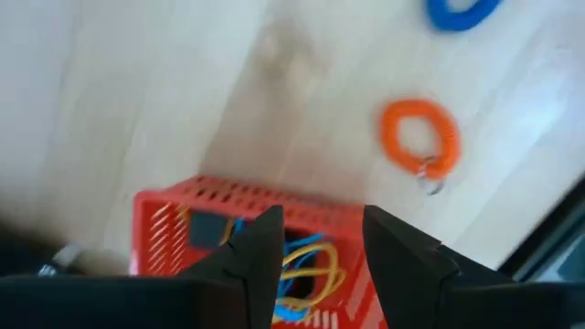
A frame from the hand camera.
distance, fingertips to the red tray @ (164, 219) - 4 inches
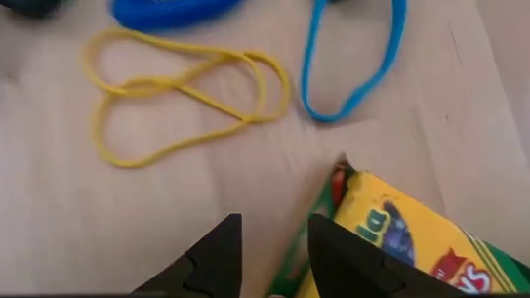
distance, fingertips to the yellow crayon box @ (425, 239) - 2 inches
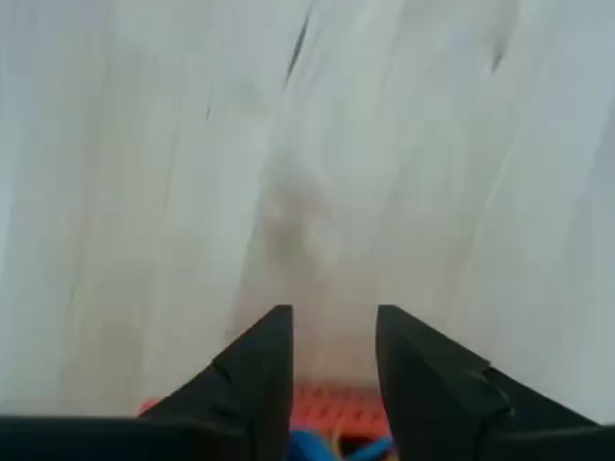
distance, fingertips to the red tray @ (321, 404) - 5 inches
